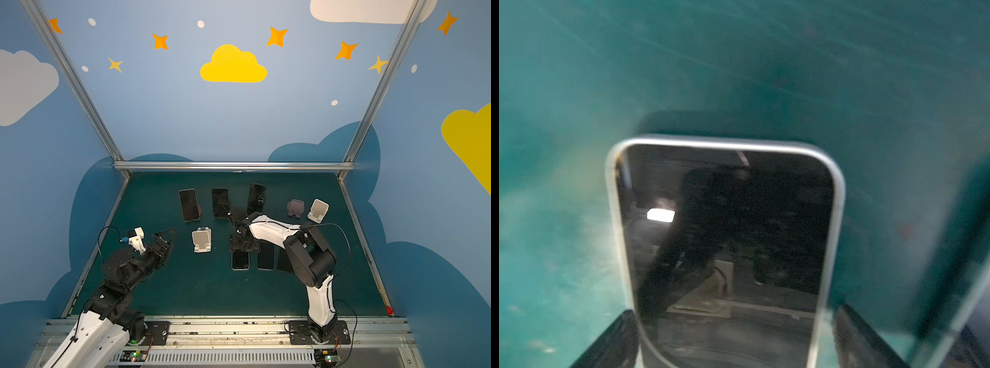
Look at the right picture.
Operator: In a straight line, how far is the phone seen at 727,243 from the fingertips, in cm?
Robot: 3 centimeters
